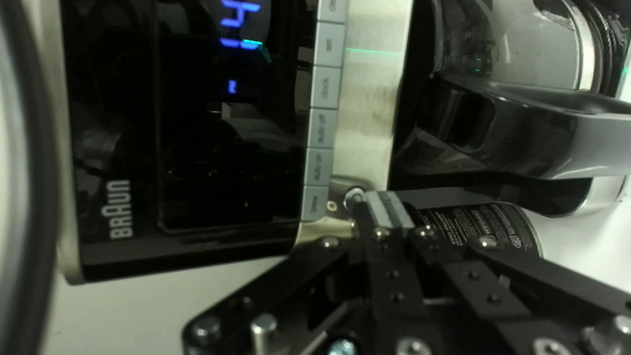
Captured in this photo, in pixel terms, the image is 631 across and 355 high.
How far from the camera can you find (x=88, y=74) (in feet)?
0.370

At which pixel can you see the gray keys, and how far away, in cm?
(321,127), 15.3 cm

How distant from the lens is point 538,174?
0.163 meters

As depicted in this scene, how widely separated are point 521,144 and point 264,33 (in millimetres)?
118

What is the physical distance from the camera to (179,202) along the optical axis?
0.136 m

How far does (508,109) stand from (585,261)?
21.1 cm

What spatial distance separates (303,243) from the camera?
0.166 metres

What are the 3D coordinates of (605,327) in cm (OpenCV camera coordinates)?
(7.5, 3.8, 9.3)

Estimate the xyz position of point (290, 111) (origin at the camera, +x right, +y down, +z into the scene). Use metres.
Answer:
(-0.010, -0.027, 0.146)

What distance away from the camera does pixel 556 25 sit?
222mm

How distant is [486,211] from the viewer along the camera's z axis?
30.1cm

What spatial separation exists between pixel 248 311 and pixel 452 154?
181mm

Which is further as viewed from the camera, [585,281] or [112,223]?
[112,223]

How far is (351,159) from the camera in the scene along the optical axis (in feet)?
0.538

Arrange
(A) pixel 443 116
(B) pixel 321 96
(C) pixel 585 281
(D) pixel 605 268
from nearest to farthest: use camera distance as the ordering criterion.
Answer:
(C) pixel 585 281, (B) pixel 321 96, (A) pixel 443 116, (D) pixel 605 268

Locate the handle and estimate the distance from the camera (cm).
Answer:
(537,126), 15.3 cm

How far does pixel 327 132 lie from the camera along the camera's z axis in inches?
6.07

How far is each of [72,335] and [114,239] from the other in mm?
318

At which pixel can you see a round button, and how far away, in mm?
[355,196], 168 mm

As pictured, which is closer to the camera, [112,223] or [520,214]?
[112,223]

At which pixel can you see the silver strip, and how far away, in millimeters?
(367, 114), 161 millimeters
